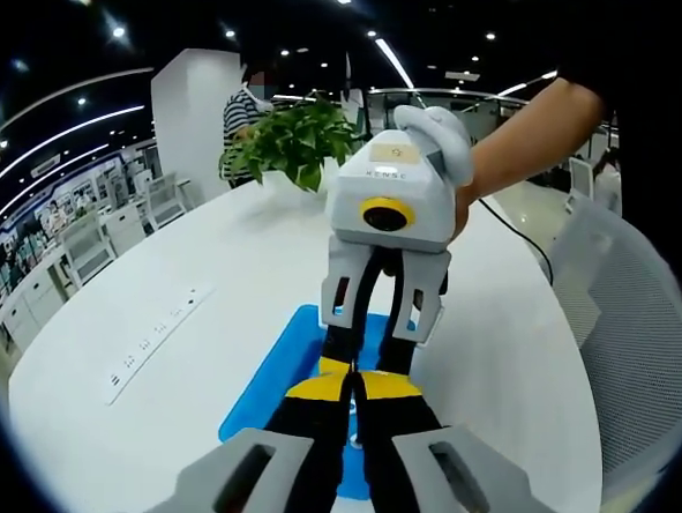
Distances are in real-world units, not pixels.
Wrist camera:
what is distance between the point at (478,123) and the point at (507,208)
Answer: 10.7 ft
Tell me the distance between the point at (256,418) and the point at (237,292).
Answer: 0.8 ft
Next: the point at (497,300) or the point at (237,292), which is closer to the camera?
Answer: the point at (497,300)
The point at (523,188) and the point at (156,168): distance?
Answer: 21.3 ft
